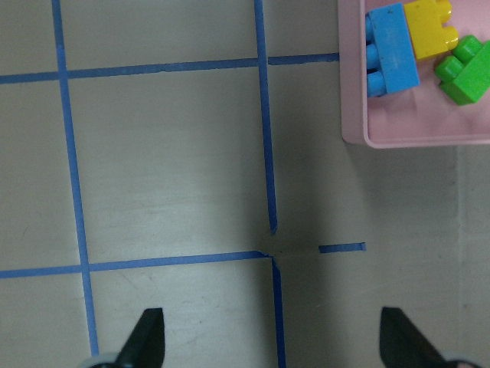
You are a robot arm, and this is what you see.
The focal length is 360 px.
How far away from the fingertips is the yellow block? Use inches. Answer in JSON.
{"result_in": 15.6}
